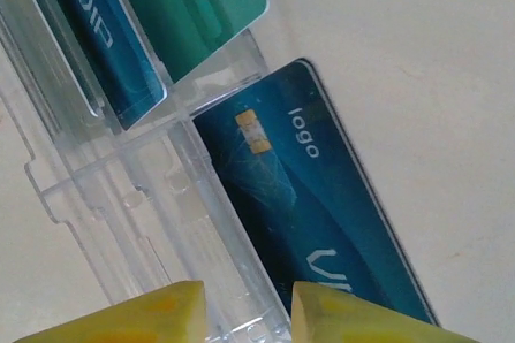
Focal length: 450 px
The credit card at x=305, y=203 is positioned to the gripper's right.
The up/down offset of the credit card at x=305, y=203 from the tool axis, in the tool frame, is 0.3 inches up.
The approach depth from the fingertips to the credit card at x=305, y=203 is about 1.0 inches.
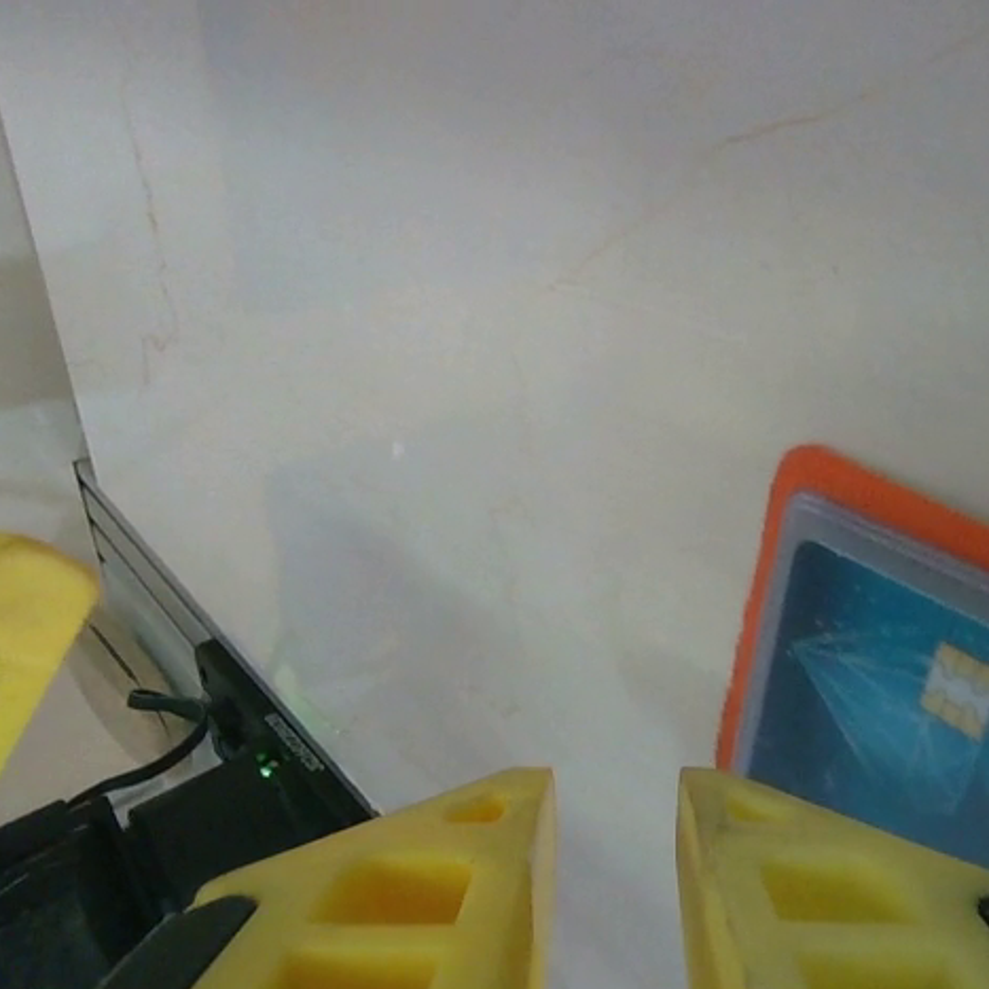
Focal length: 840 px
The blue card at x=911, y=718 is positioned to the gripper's right.
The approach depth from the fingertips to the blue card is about 0.8 inches.
